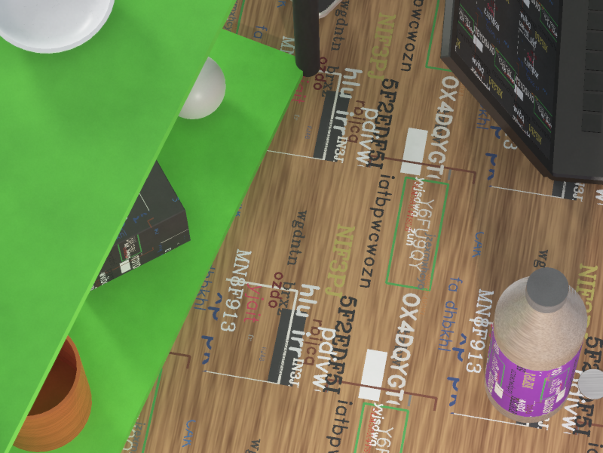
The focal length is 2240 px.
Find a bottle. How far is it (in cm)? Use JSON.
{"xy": [534, 346], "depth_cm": 162.2}
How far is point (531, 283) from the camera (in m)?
1.589
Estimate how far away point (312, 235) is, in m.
1.826
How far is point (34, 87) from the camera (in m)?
1.540
